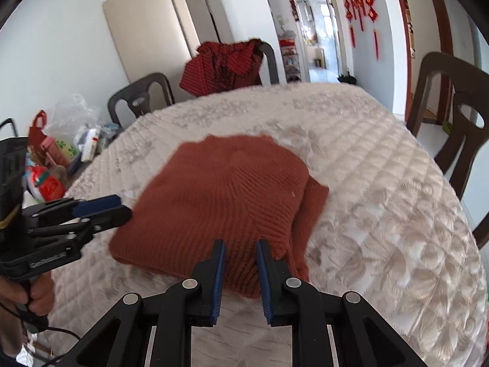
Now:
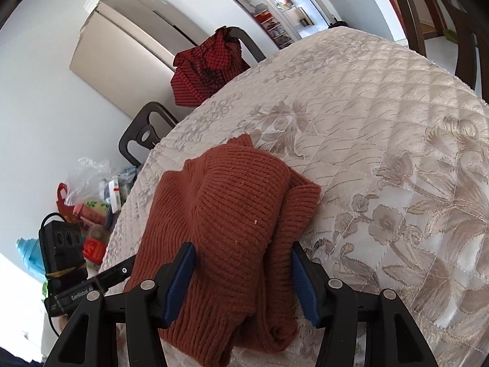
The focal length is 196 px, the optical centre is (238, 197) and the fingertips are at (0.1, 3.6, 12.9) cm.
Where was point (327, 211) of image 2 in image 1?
[329, 206]
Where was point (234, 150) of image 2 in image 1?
[270, 143]
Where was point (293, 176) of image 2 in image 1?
[310, 178]
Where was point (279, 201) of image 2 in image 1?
[303, 190]
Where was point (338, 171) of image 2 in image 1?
[338, 185]
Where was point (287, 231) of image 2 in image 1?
[307, 209]
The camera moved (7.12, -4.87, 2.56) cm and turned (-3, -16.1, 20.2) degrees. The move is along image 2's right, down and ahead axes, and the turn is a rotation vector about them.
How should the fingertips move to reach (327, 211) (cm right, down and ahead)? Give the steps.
Match in image 1: (329, 206)
Lens distortion: too large to triangulate
Depth by eye ≈ 12.0 cm
Right of the camera ≈ 5.8 cm
Down from the camera ≈ 0.9 cm
Offset = (right, down, depth) − fingertips = (5.8, 0.9, 12.0) − (0.1, 3.6, 12.9) = (5.7, -2.7, -0.9) cm
Between the fingers? no
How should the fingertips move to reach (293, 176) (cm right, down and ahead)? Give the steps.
Match in image 1: (310, 178)
Lens distortion: small
Without the rotation = (310, 178) rotated by (3, 16.1, -20.2) degrees = (366, 125)
Parallax in x = 366 − 293 = 73 px
Pixels from centre = 366 − 238 = 128 px
Depth = (focal length × move right − pixels from centre × move ahead) / parallax = (196 × 7.12 − 128 × 2.56) / 73 = (1395.52 − 327.68) / 73 = 1067.84 / 73 = 14.6 cm
Right of the camera = (x − centre x) × depth / focal length = (293 − 238) × 14.6 / 196 = 4.1 cm
Down from the camera = (y − centre y) × depth / focal length = (176 − 197) × 14.6 / 196 = -1.6 cm
Offset = (right, down, depth) − fingertips = (4.1, -1.6, 14.6) − (0.1, 3.6, 12.9) = (4.0, -5.2, 1.7) cm
Between the fingers? no
